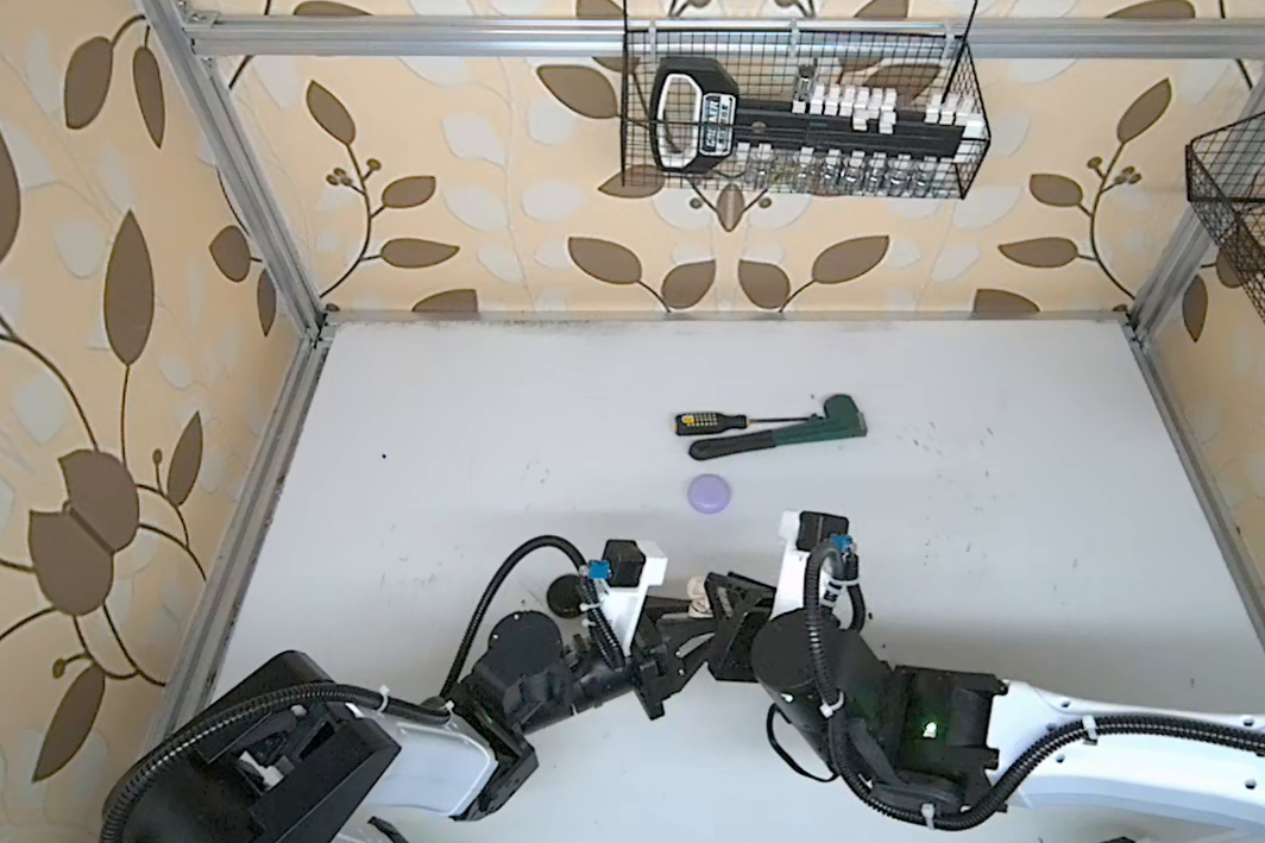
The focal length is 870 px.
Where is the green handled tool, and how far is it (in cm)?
(724, 434), 109.1 cm
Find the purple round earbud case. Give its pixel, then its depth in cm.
(709, 492), 104.0 cm
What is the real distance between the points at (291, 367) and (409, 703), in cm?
80.9
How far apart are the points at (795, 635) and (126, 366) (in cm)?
72.3
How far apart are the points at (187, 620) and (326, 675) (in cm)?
58.4
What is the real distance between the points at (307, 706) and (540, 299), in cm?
80.1
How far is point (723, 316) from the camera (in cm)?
126.2
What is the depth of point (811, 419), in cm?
109.2
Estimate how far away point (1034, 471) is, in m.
1.070
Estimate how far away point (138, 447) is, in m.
0.889
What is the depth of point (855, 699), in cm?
53.5
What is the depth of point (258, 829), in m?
0.444
